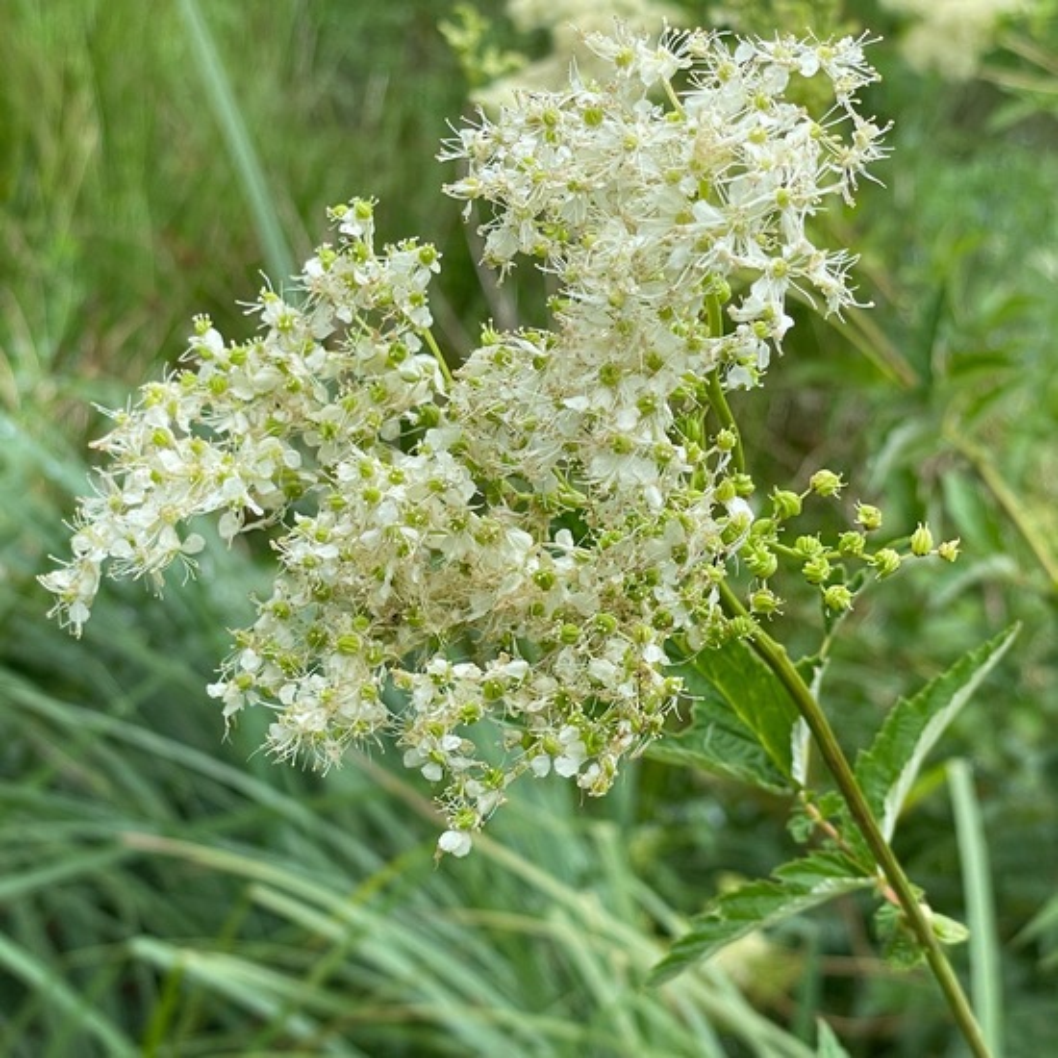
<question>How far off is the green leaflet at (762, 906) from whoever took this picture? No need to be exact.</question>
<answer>13 inches</answer>
